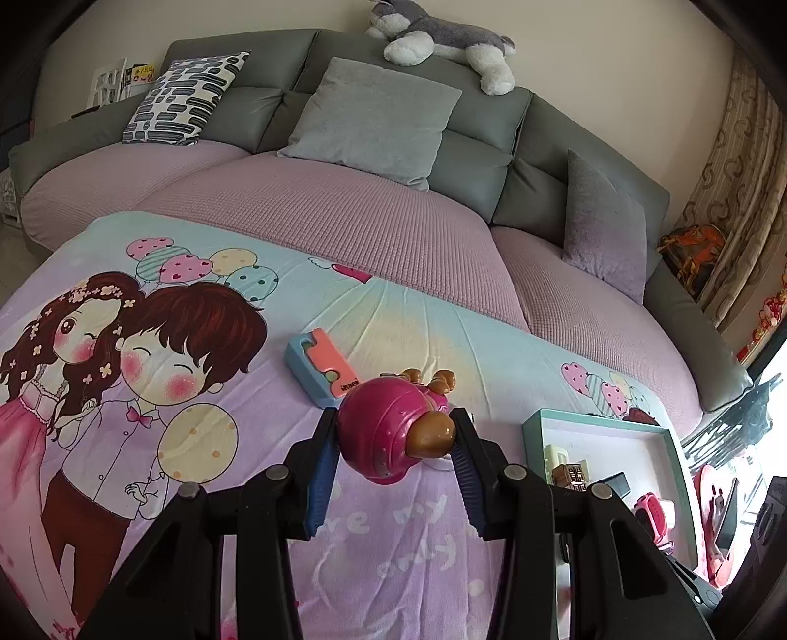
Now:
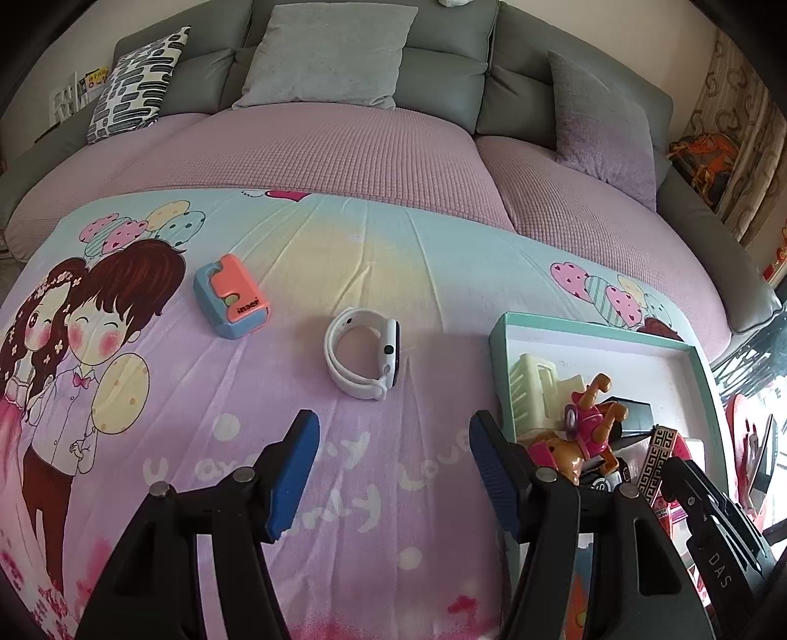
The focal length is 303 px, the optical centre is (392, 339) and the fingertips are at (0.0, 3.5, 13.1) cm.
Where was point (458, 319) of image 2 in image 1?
[502, 411]
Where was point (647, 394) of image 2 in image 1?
[630, 469]
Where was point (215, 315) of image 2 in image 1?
[317, 388]
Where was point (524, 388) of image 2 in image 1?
[548, 469]
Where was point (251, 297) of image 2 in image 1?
[351, 377]
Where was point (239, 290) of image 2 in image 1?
[338, 368]
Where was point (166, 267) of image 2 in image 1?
[244, 322]
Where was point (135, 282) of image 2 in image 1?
[208, 328]
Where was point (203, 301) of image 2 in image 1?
[300, 371]
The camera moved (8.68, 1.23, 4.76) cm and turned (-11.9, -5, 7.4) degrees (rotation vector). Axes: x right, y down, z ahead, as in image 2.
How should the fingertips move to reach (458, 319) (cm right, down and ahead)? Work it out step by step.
In image 1: (502, 411)
Lens distortion: too large to triangulate
Estimated depth ≈ 23.1 cm
Right of the camera ≈ 5.2 cm
Down from the camera ≈ -1.5 cm
From the fingertips = (right, down, depth) - fingertips = (5.2, -1.5, 23.1) - (0.0, 3.5, 13.1) = (5.2, -5.0, 10.0) cm
Between the fingers? no
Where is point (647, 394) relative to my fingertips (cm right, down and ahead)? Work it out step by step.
In image 1: (630, 469)
Lens distortion: too large to triangulate
Estimated depth ≈ 21.2 cm
Right of the camera ≈ 24.8 cm
Down from the camera ≈ 5.4 cm
From the fingertips = (right, down, depth) - fingertips = (24.8, 5.4, 21.2) - (0.0, 3.5, 13.1) = (24.8, 1.9, 8.1) cm
Between the fingers? no
